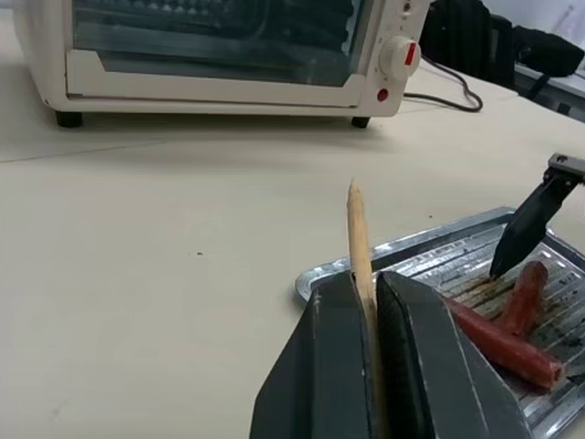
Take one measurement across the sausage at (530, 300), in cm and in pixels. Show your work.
Real span ~ 1.8 cm
Endpoints: (513, 292), (542, 306)
Span in the image = sqrt((542 - 513)**2 + (306 - 292)**2) = 32 px
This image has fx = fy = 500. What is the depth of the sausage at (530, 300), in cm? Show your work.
Depth = focal length * real span / span in the image = 500 * 1.8 / 32 = 28.1 cm
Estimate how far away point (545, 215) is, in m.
0.305
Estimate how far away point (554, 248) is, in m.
0.367
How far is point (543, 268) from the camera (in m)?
0.309
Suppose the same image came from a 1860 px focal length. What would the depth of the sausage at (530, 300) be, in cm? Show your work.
Depth = focal length * real span / span in the image = 1860 * 1.8 / 32 = 104.6 cm
